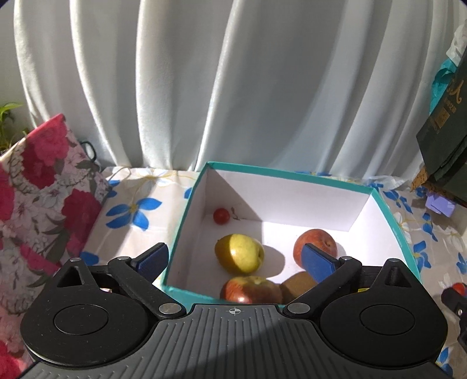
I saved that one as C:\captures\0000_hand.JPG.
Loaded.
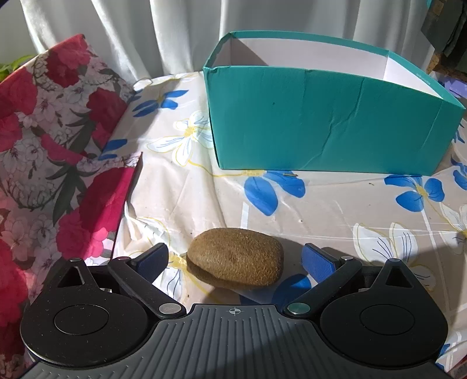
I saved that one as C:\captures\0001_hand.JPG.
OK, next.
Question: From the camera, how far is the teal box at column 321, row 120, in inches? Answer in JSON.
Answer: {"answer_in": 6.7}

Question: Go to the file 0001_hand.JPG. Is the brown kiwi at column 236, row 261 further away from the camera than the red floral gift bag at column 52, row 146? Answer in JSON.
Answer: {"answer": false}

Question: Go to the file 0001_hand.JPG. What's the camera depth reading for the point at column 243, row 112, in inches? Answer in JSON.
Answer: {"answer_in": 6.8}

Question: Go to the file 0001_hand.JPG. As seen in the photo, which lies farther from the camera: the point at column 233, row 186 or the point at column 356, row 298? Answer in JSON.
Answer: {"answer": "point at column 233, row 186"}

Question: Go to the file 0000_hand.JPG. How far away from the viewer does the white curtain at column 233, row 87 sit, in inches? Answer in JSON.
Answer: {"answer_in": 14.5}

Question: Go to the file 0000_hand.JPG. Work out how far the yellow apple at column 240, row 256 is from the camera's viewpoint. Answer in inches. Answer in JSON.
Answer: {"answer_in": 10.3}

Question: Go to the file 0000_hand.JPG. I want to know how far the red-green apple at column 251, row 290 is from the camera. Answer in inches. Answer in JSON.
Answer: {"answer_in": 8.3}

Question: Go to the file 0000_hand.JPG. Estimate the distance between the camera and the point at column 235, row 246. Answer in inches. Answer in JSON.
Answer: {"answer_in": 10.6}

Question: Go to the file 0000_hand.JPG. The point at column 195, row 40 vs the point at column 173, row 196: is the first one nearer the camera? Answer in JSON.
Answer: {"answer": true}

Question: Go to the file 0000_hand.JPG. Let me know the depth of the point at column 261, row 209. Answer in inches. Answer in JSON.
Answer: {"answer_in": 14.5}

